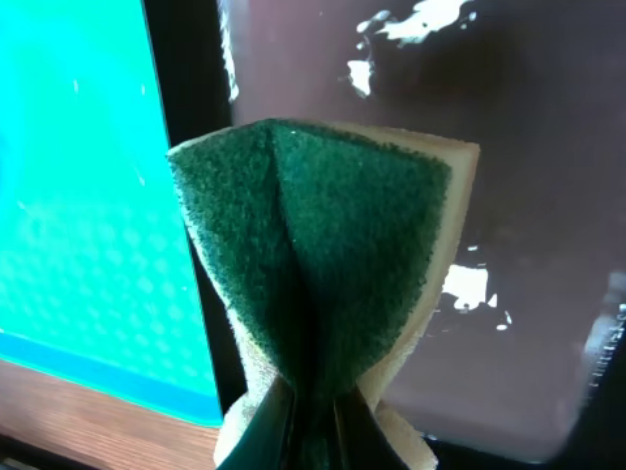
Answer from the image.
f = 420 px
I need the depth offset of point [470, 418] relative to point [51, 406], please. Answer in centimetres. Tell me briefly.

That's about -18.1 cm.

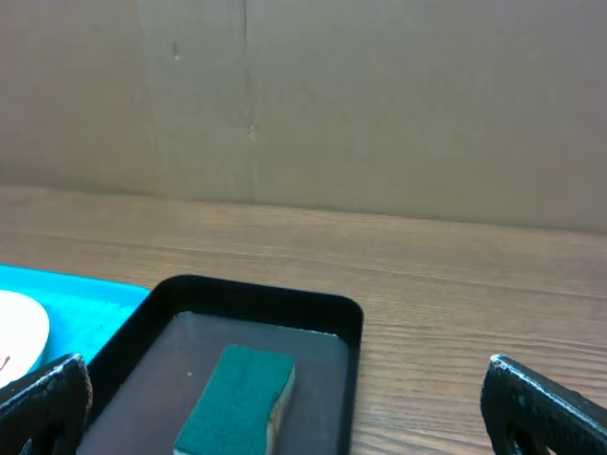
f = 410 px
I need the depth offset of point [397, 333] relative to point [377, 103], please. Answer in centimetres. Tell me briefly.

That's about -16.9 cm.

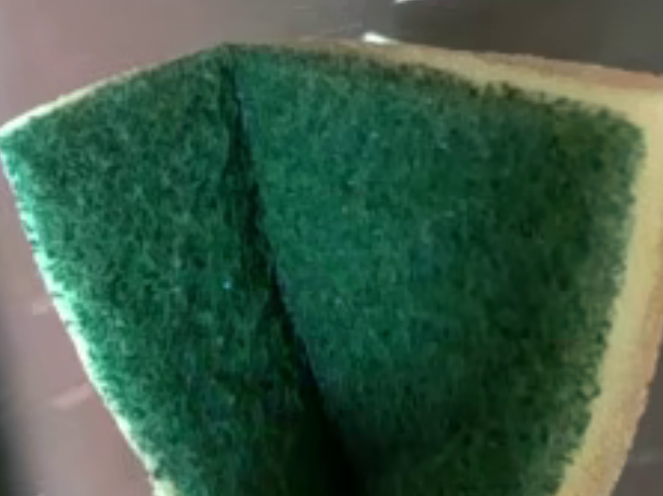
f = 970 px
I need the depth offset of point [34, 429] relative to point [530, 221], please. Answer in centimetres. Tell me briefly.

That's about 15.6 cm.

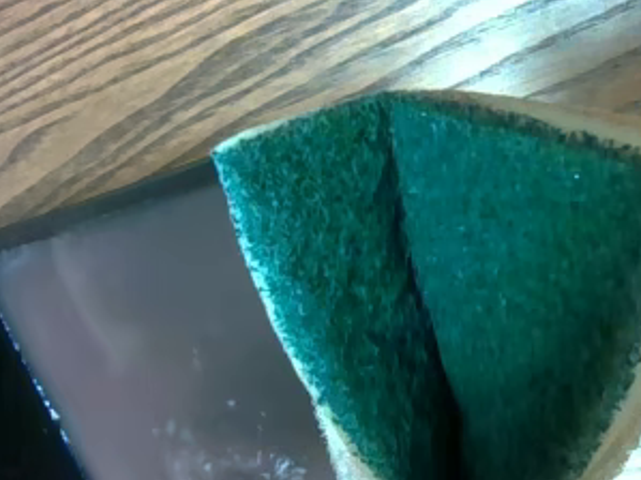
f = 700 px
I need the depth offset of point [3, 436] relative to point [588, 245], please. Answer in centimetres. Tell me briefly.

That's about 19.7 cm.

